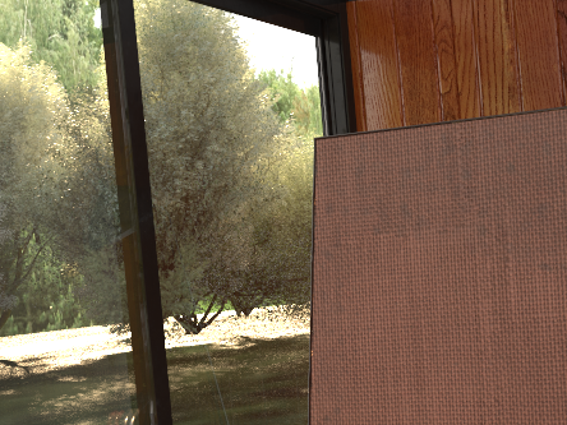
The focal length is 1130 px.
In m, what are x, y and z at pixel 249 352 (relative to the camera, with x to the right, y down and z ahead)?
(-0.08, 0.35, 2.81)

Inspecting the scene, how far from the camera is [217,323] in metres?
2.69

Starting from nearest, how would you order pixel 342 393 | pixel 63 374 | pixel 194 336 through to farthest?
pixel 342 393 < pixel 63 374 < pixel 194 336

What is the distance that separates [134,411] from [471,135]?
1526 millimetres

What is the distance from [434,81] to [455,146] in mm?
2379

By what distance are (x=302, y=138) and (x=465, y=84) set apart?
49 centimetres

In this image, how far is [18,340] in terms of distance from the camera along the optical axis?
201 centimetres

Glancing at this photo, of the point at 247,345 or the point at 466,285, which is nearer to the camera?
the point at 466,285

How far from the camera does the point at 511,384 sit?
0.87 metres

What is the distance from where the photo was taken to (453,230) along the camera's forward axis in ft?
2.97

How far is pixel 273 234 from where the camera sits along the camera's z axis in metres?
2.97

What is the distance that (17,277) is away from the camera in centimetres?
202

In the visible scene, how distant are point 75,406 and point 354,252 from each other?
130 centimetres

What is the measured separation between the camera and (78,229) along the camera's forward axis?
86.1 inches

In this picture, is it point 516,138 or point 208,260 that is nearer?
point 516,138

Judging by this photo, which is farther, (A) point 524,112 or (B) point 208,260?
(B) point 208,260

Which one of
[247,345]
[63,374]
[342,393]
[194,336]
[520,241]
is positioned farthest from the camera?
[247,345]

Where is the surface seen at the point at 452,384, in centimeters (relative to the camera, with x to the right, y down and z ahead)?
(14, 14, 90)

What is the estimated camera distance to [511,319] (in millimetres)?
877

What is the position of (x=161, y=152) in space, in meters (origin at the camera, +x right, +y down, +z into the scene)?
(-0.27, -0.13, 2.54)

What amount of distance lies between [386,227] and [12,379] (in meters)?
1.22

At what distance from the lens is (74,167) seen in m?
2.20

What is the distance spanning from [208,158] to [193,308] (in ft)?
1.20
